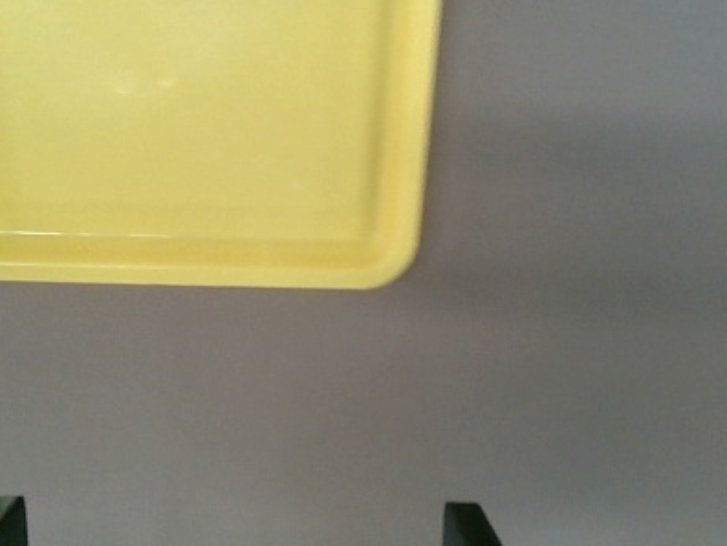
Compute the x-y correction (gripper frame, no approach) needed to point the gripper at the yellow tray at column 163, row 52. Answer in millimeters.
67 mm left; 157 mm up
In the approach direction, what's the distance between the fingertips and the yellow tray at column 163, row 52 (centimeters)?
31 cm
